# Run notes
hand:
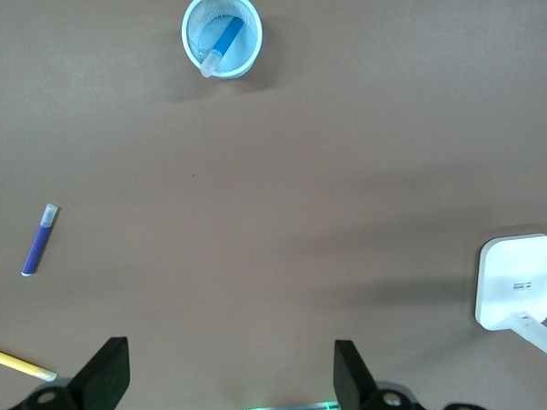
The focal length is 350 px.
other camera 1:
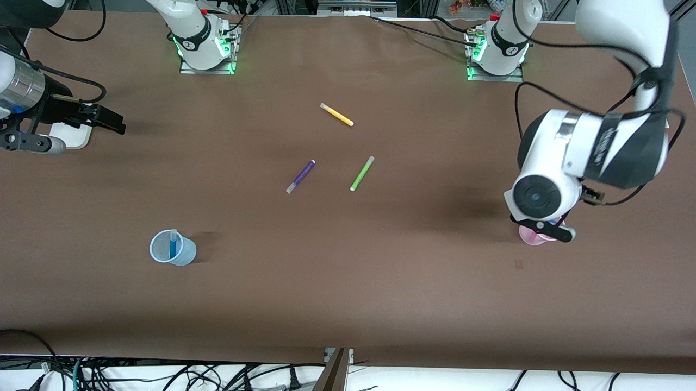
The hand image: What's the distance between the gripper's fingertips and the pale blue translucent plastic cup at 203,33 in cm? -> 44.5 cm.
